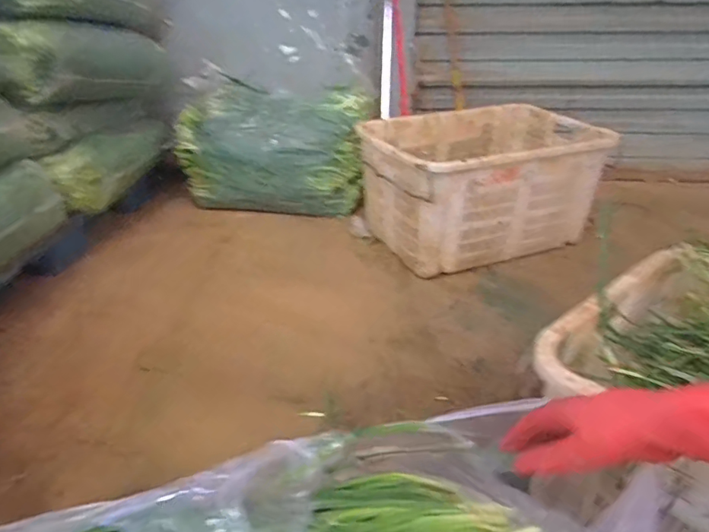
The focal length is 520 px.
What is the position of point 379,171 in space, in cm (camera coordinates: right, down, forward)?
(7.1, -26.4, 145.4)

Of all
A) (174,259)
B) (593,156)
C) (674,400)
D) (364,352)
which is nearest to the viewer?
(674,400)

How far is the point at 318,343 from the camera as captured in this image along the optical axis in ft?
4.031

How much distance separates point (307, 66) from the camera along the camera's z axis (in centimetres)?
183.9

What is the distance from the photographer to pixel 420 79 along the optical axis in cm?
181.6

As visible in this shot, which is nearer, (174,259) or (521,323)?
(521,323)

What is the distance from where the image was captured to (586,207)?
5.018 ft

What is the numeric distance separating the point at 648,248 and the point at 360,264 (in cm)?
104.5

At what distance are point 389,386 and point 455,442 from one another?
0.537 meters

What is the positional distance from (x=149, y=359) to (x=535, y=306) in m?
0.945

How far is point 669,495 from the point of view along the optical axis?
1.861 ft

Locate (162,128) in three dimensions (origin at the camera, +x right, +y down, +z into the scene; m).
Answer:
(-0.631, -0.451, 1.716)

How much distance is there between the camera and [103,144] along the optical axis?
1.445 m

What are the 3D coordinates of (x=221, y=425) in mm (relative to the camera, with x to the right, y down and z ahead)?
(-251, 301, 987)

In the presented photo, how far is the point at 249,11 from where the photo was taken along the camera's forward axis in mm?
1716

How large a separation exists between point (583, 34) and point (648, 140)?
0.492 meters

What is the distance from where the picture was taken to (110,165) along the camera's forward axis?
1.451 m

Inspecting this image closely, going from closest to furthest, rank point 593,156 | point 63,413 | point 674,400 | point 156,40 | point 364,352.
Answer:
point 674,400 → point 63,413 → point 364,352 → point 593,156 → point 156,40

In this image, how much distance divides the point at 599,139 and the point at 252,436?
1172 millimetres

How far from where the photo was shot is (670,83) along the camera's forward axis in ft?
6.356

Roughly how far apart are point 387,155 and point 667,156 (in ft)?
4.460

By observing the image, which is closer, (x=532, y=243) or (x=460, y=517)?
(x=460, y=517)

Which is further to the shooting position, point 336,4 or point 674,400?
point 336,4
